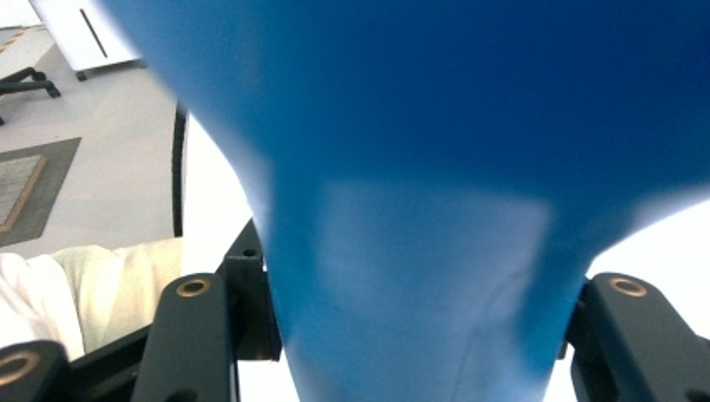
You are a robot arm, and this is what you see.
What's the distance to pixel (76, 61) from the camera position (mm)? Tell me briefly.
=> From the lens, pixel (76, 61) is about 2001 millimeters away.
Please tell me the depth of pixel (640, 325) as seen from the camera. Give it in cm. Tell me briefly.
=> Pixel (640, 325) sits 6.2 centimeters from the camera.
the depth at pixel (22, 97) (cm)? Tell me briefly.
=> Looking through the camera, pixel (22, 97) is about 201.6 centimeters away.
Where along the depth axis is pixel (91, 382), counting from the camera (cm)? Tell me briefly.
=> From where the picture was taken, pixel (91, 382) is about 6.3 centimeters away.
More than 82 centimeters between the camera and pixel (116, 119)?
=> yes
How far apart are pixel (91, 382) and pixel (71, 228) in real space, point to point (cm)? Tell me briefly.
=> Pixel (91, 382) and pixel (71, 228) are 147.9 centimeters apart.
